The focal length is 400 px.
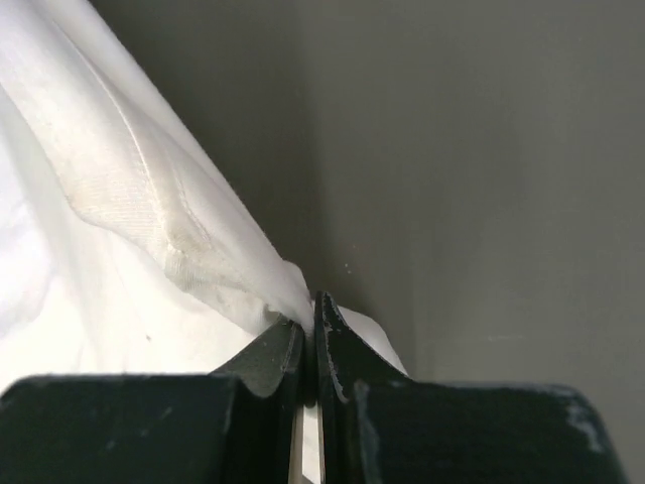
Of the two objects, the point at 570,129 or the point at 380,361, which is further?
the point at 570,129

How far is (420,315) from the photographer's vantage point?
280 millimetres

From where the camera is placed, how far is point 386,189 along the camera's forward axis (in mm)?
277

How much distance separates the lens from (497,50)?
26.0 cm

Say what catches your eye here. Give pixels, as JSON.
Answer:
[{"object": "cloth", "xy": [152, 232]}]

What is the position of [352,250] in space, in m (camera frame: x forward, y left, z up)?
(0.283, -0.021, -0.004)

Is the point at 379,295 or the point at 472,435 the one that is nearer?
the point at 472,435

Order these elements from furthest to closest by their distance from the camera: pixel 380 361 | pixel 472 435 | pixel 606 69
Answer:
pixel 606 69, pixel 380 361, pixel 472 435

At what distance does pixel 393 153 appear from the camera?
27.4 cm

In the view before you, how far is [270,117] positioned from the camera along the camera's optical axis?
0.934 feet

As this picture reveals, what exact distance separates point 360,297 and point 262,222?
0.09m

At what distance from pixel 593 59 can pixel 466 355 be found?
21.2 centimetres

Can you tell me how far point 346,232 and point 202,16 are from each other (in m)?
0.19

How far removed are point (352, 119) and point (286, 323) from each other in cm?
20.3

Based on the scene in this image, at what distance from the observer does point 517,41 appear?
25.8cm

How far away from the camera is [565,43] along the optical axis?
0.25 meters

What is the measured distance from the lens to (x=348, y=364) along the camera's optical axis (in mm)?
81

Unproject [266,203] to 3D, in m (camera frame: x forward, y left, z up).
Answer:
(0.290, 0.041, 0.031)
